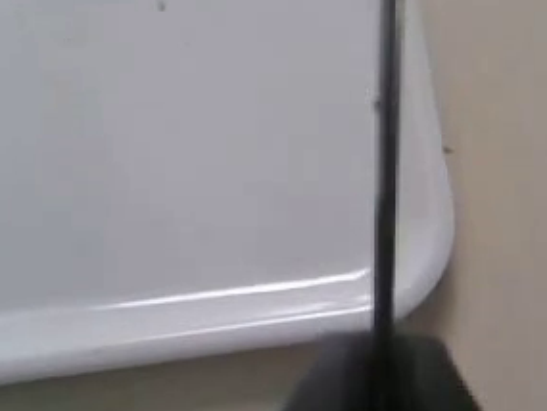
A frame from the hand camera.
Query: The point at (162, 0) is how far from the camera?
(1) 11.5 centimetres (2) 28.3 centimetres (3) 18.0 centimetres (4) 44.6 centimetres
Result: (2)
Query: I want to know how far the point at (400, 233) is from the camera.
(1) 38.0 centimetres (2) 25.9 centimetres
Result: (2)
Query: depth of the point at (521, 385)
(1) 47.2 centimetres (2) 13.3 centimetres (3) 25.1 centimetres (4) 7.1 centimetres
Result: (3)
